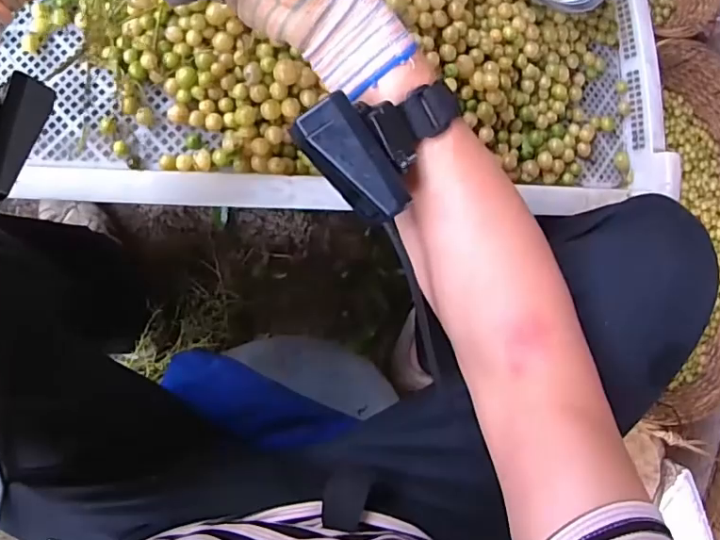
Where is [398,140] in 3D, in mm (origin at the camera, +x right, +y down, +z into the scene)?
(21, -65, 296)

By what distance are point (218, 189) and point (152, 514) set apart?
24.3 centimetres

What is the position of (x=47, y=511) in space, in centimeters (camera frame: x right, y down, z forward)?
(-19.6, 17.4, 33.1)

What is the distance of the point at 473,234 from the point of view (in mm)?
319

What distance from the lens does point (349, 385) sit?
0.62m

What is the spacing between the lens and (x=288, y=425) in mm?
583

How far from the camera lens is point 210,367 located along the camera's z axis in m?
0.55

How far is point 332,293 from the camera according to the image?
2.652 ft

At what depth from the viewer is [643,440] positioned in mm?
779

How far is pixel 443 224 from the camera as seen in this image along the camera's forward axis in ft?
1.06

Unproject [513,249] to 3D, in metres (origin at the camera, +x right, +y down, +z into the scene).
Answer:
(0.087, -0.009, 0.319)

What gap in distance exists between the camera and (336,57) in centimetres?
31.5

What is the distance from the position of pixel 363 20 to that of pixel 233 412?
0.39m

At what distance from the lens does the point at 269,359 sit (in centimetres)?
58.6
